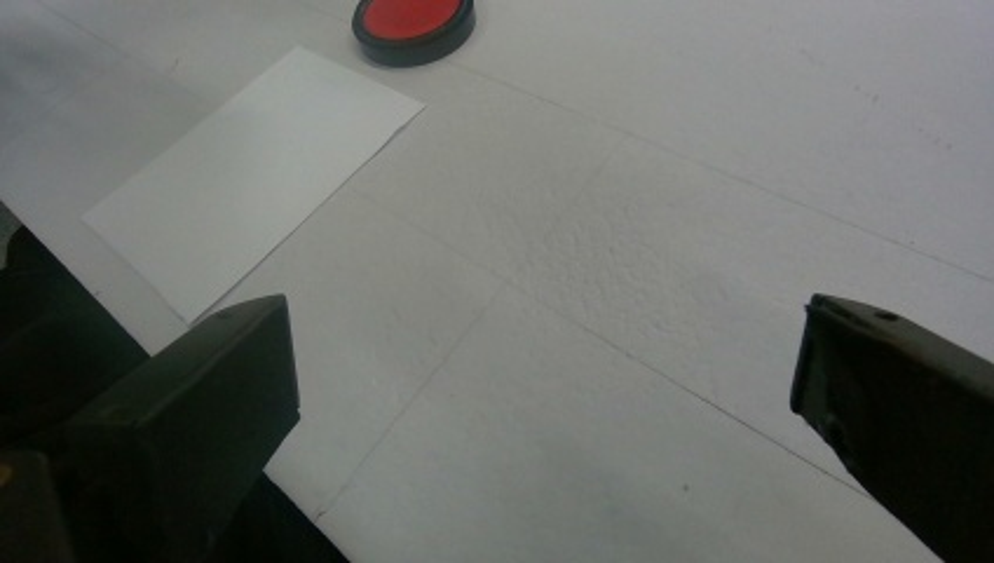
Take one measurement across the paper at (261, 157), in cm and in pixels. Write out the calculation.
True size ≈ 14.7 cm
Endpoints: (138, 269), (355, 73)
Size in pixels = √((355 − 138)² + (269 − 73)²) = 292 px
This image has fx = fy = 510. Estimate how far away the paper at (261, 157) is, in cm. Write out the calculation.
Distance = focal length × true size / size in pixels = 510 × 14.7 / 292 = 25.7 cm
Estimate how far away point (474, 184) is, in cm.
22.9
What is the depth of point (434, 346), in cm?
19.3
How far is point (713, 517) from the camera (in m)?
0.15
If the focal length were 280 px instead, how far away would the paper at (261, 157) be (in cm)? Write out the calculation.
Distance = focal length × true size / size in pixels = 280 × 14.7 / 292 = 14.1 cm
